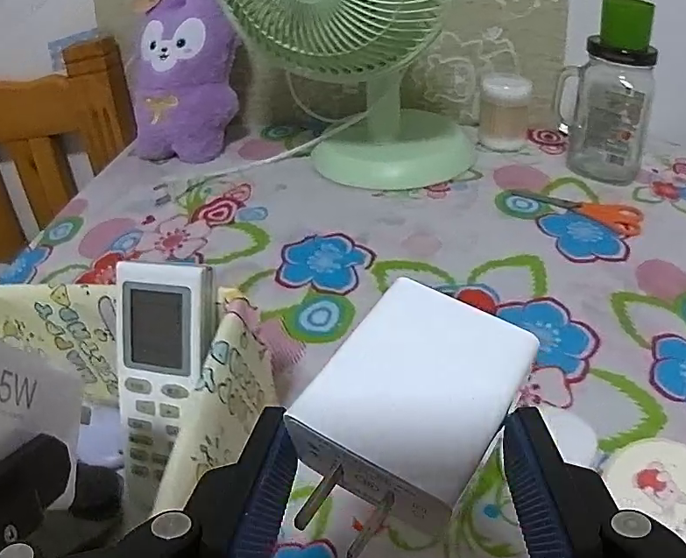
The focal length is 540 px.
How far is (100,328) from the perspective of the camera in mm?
262

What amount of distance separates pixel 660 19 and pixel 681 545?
2.109ft

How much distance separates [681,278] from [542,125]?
0.310 m

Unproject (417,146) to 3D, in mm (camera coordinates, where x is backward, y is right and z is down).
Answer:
(-529, 73, -133)

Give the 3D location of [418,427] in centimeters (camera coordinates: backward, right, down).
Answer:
(-10.2, 1.4, 2.9)

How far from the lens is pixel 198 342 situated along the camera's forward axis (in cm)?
22.6

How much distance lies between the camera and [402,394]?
4.21 inches

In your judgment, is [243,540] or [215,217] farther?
[215,217]

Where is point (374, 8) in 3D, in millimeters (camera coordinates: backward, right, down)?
(-371, 20, -204)

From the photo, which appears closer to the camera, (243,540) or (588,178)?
(243,540)

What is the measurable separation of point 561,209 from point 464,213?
91mm

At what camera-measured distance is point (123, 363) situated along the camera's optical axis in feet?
0.766

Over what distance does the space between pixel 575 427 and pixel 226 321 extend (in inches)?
7.19

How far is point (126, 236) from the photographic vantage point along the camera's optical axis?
482mm

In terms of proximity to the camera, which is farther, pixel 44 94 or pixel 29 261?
pixel 44 94

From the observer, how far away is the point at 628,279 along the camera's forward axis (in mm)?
373

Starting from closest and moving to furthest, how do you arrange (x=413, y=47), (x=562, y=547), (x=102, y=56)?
(x=562, y=547) → (x=413, y=47) → (x=102, y=56)

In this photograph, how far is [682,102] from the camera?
553 mm

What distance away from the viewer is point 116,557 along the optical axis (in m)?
0.069

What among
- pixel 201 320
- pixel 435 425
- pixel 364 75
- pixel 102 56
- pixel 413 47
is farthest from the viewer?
pixel 102 56

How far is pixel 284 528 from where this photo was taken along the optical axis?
247mm

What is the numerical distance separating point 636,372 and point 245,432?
0.782 feet

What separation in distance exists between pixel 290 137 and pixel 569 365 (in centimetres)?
43.4
